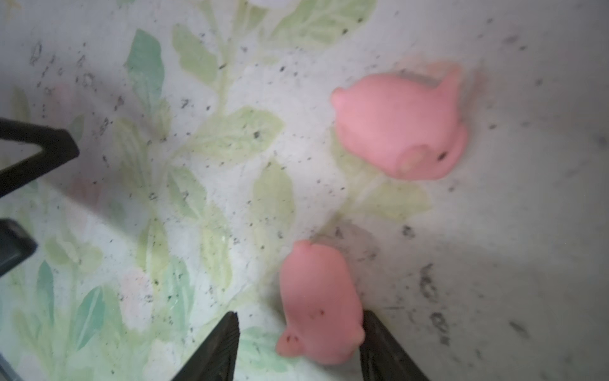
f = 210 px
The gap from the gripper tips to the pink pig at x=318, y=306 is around 20 millimeters.
